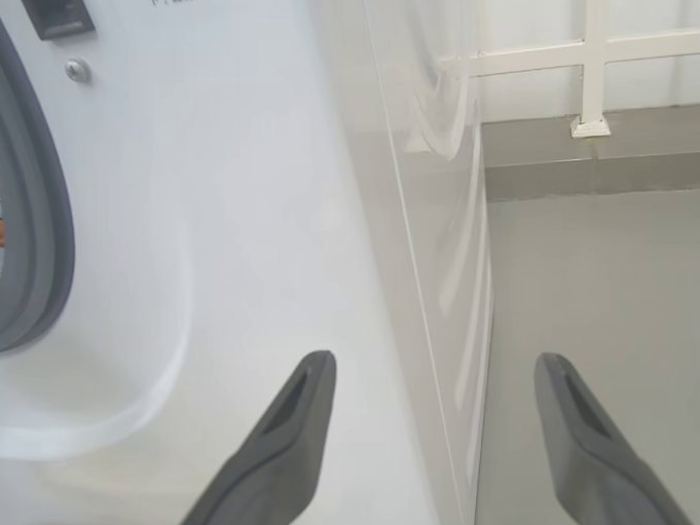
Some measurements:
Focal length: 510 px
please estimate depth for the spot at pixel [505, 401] About 56.5 cm
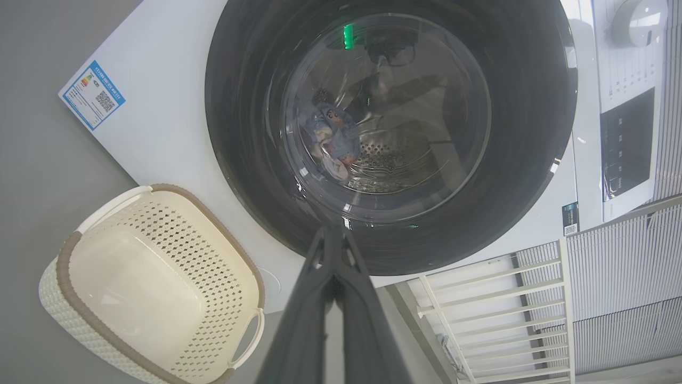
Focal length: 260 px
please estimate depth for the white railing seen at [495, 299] About 164.2 cm
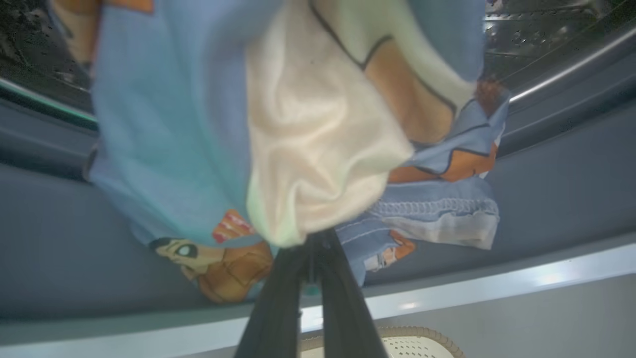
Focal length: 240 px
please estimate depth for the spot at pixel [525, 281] About 17.1 cm
